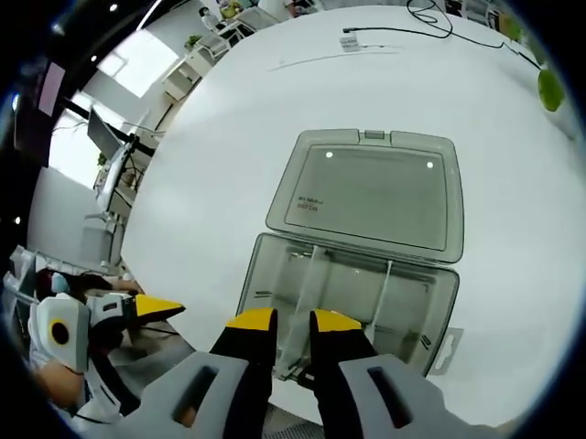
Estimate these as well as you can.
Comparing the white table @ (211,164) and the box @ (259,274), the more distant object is the white table.
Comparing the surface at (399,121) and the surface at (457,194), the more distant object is the surface at (399,121).
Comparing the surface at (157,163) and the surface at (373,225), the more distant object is the surface at (157,163).
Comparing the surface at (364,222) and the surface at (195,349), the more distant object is the surface at (195,349).
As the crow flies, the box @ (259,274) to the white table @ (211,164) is 24.6 cm.
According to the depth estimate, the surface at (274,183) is 23.8 cm from the camera.
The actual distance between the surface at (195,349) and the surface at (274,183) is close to 27.6 cm.
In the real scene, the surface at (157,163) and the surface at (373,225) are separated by 64.2 cm, point to point.
